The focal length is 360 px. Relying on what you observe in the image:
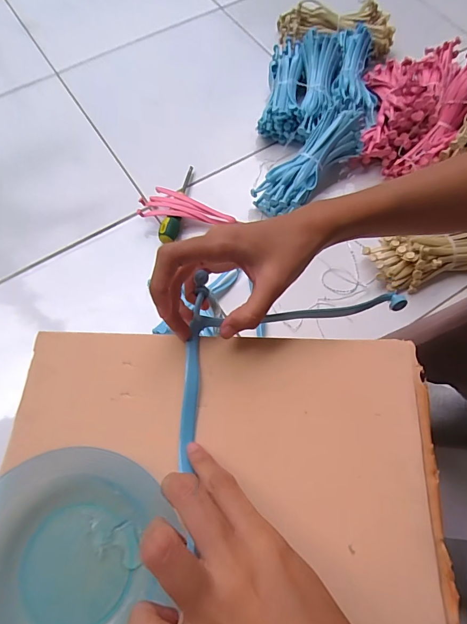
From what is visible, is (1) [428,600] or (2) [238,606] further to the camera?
(1) [428,600]

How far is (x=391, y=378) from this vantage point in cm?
25.6

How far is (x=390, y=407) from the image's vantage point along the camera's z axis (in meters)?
0.251

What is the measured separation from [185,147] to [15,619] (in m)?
0.990

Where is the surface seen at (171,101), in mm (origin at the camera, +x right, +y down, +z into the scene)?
(-147, -494, 872)

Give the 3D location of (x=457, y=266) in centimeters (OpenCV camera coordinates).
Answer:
(33.8, -6.8, 55.7)

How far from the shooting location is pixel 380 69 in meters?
0.668

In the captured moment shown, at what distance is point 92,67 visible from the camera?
2.652 ft

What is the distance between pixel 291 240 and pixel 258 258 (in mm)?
28

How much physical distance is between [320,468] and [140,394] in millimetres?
134

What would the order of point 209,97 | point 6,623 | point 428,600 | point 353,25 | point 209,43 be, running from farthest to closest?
point 209,97 → point 209,43 → point 353,25 → point 428,600 → point 6,623

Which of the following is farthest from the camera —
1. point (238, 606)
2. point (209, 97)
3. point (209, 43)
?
point (209, 97)

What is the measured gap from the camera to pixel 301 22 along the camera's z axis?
719mm

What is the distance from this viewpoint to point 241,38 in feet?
2.499

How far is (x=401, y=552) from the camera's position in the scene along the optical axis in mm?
221

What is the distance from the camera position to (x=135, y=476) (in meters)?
0.215

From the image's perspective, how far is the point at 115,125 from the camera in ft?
3.077

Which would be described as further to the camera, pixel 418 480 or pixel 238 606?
pixel 418 480

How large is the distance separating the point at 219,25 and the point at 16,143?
3.841 feet

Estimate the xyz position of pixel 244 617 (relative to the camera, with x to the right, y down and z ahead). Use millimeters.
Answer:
(4, 123, 140)

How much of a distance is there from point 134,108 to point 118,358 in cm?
83.1

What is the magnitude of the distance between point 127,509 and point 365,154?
62.1cm
